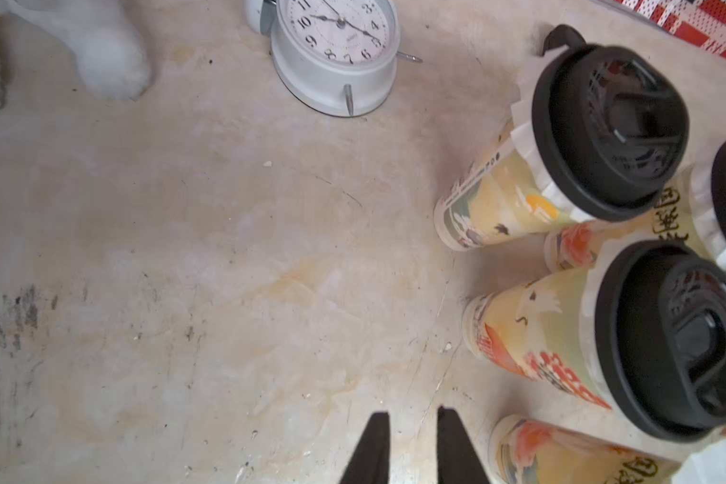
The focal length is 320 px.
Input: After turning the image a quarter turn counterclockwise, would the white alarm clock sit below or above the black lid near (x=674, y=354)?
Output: below
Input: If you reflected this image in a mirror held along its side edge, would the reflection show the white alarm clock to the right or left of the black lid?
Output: right
